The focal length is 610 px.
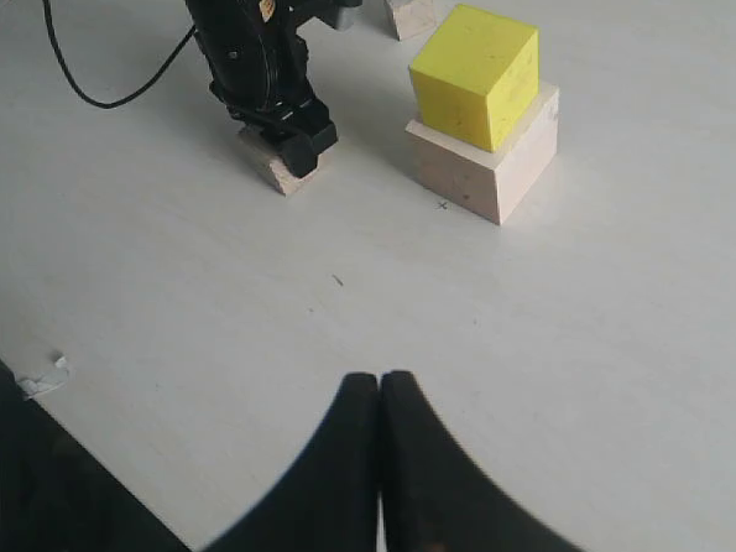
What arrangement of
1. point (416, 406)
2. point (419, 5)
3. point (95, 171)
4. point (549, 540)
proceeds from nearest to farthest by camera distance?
1. point (549, 540)
2. point (416, 406)
3. point (419, 5)
4. point (95, 171)

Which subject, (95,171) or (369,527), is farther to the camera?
(95,171)

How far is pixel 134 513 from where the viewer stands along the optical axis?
469 millimetres

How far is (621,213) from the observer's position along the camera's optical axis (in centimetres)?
46.3

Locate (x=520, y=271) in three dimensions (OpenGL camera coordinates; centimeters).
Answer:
(11.5, 0.3, -46.3)

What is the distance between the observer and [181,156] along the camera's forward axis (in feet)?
1.956

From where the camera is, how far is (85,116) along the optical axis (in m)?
0.653

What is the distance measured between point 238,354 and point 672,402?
12.36 inches

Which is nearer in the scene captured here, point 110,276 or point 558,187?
point 558,187

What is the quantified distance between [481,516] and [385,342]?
1.294ft

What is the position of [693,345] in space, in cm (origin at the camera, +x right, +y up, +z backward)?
(21.7, -4.6, -41.2)

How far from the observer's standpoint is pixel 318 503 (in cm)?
7.4

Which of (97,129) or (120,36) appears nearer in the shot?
(97,129)

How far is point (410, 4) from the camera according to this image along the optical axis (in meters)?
0.559

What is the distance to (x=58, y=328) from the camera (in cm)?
54.3

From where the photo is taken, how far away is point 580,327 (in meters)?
0.435

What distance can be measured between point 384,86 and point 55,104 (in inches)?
14.73

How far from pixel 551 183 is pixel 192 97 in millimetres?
374

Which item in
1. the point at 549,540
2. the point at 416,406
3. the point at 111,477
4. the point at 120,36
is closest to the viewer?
the point at 549,540

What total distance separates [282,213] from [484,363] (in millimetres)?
221

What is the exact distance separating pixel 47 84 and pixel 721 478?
0.739 metres

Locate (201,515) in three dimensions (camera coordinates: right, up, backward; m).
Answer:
(-0.118, -0.169, -0.444)

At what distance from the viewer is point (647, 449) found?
393mm
